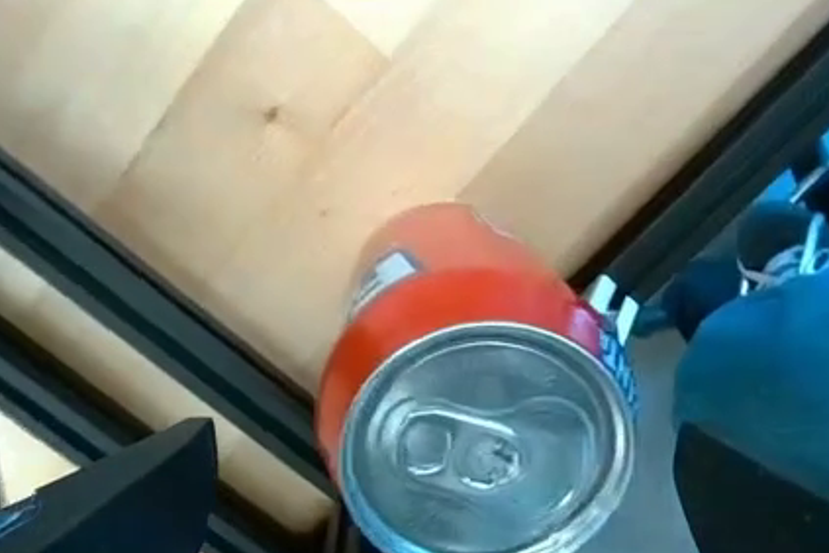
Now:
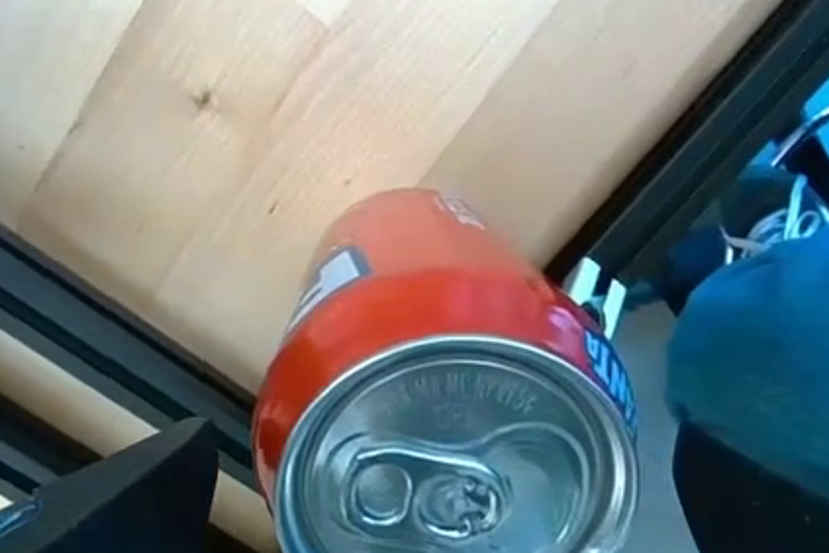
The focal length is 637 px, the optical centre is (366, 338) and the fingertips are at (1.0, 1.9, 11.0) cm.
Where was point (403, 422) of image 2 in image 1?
[446, 390]
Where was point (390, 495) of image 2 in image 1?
[432, 449]
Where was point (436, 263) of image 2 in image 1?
[475, 265]
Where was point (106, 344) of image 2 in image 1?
[166, 323]
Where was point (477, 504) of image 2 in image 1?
[502, 461]
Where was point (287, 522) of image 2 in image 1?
[346, 470]
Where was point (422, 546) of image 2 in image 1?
[455, 494]
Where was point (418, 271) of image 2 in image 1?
[460, 270]
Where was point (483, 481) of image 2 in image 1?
[508, 442]
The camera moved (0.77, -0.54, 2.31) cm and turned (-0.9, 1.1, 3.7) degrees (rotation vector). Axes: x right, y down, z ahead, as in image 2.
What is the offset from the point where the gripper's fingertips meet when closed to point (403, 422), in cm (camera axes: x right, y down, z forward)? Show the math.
In image 1: (446, 390)
Lens distortion: small
Corrected for the turn = (446, 390) rotated by (0.9, -1.1, -3.7) degrees = (436, 375)
Disparity in y = 375 - 422 = -47 px
Pixels from centre = 375 - 338 = 37 px
Depth = (focal length * move down - pixels from centre * move ahead) / disparity = (637 * (-0.54) - 37 * 2.31) / (-47) = (-343.98 - 85.47) / (-47) = -429.45 / (-47) = 9.1 cm
Right of the camera = (x - centre x) * depth / focal length = (403 - 366) * 9.1 / 637 = 0.5 cm
Down from the camera = (y - centre y) * depth / focal length = (422 - 338) * 9.1 / 637 = 1.2 cm
Offset = (right, down, depth) - fingertips = (0.5, 1.2, 9.1) - (1.0, 1.9, 11.0) = (-0.5, -0.7, -1.9) cm
Between the fingers? maybe
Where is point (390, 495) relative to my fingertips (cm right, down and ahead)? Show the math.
In image 1: (432, 449)
Lens distortion: small
Corrected for the turn = (432, 449) rotated by (0.9, -1.1, -3.7) degrees = (426, 434)
Disparity in y = 434 - 495 = -61 px
Pixels from centre = 434 - 338 = 96 px
Depth = (focal length * move down - pixels from centre * move ahead) / disparity = (637 * (-0.54) - 96 * 2.31) / (-61) = (-343.98 - 221.76) / (-61) = -565.74 / (-61) = 9.3 cm
Right of the camera = (x - centre x) * depth / focal length = (390 - 366) * 9.3 / 637 = 0.4 cm
Down from the camera = (y - centre y) * depth / focal length = (495 - 338) * 9.3 / 637 = 2.3 cm
Offset = (right, down, depth) - fingertips = (0.4, 2.3, 9.3) - (1.0, 1.9, 11.0) = (-0.6, 0.4, -1.7) cm
Between the fingers? yes
